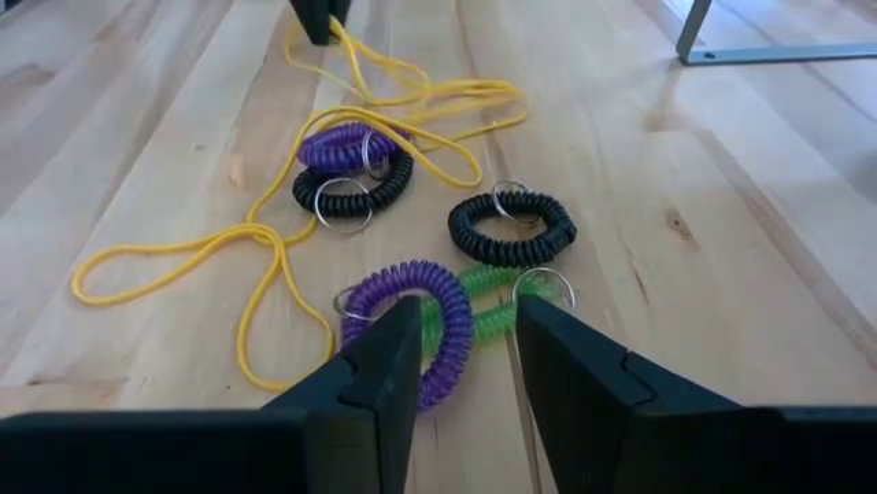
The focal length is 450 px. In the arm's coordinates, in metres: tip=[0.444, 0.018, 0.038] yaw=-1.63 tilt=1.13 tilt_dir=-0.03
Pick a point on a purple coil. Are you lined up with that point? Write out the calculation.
Purple coil: at (454, 324)
Where the gripper would land if lowered straight down: (478, 406)
Gap right in the picture ≈ -0.007 m
Gap up in the picture ≈ 0.020 m
Picture right, in the arm's axes = (cos(yaw), sin(yaw)) = (cos(-1.63), sin(-1.63)) = (-0.059, -0.998)
Picture up, in the arm's axes = (-sin(yaw), cos(yaw)) = (0.998, -0.059)
Move = gap right * picture right + gap up * picture up = -0.007 * (-0.059, -0.998) + 0.020 * (0.998, -0.059) = (0.020, 0.006) m
Goal = tip + move = (0.444, 0.018) + (0.020, 0.006) = (0.464, 0.024) m
Length of the move = sqrt(0.020^2 + 0.006^2) = 0.021 m
Lined up (within 0.02 m)? 0.021 >= 0.02, so no
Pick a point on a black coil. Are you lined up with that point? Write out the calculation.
Black coil: at (510, 228)
Where the gripper would land if lowered straight down: (478, 406)
Gap right in the picture ≈ 0.018 m
Gap up in the picture ≈ 0.077 m
Picture right, in the arm's axes = (cos(yaw), sin(yaw)) = (cos(-1.63), sin(-1.63)) = (-0.059, -0.998)
Picture up, in the arm's axes = (-sin(yaw), cos(yaw)) = (0.998, -0.059)
Move = gap right * picture right + gap up * picture up = 0.018 * (-0.059, -0.998) + 0.077 * (0.998, -0.059) = (0.076, -0.023) m
Goal = tip + move = (0.444, 0.018) + (0.076, -0.023) = (0.520, -0.005) m
Length of the move = sqrt(0.076^2 + (-0.023)^2) = 0.079 m
Lined up (within 0.02 m)? 0.079 >= 0.02, so no
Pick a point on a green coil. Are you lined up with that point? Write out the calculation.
Green coil: at (495, 297)
Where the gripper would land if lowered straight down: (478, 406)
Gap right in the picture ≈ 0.009 m
Gap up in the picture ≈ 0.041 m
Picture right, in the arm's axes = (cos(yaw), sin(yaw)) = (cos(-1.63), sin(-1.63)) = (-0.059, -0.998)
Picture up, in the arm's axes = (-sin(yaw), cos(yaw)) = (0.998, -0.059)
Move = gap right * picture right + gap up * picture up = 0.009 * (-0.059, -0.998) + 0.041 * (0.998, -0.059) = (0.040, -0.011) m
Goal = tip + move = (0.444, 0.018) + (0.040, -0.011) = (0.484, 0.007) m
Length of the move = sqrt(0.040^2 + (-0.011)^2) = 0.041 m
Lined up (within 0.02 m)? 0.041 >= 0.02, so no
